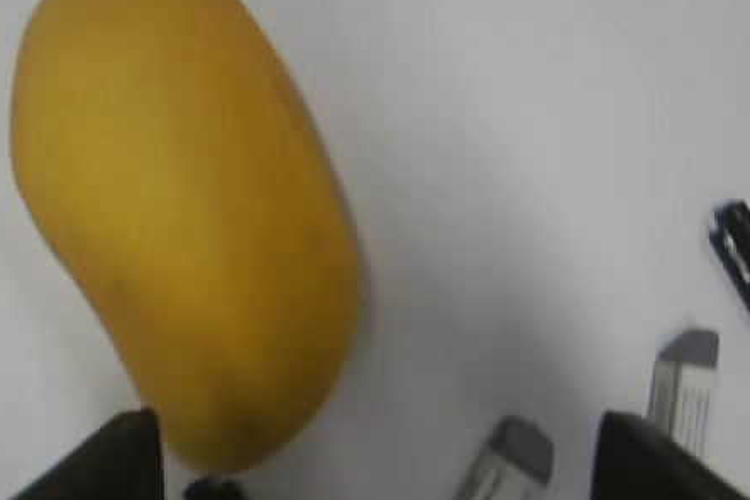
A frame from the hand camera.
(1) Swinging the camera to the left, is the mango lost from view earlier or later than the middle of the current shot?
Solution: Later
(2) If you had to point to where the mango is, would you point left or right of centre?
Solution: Left
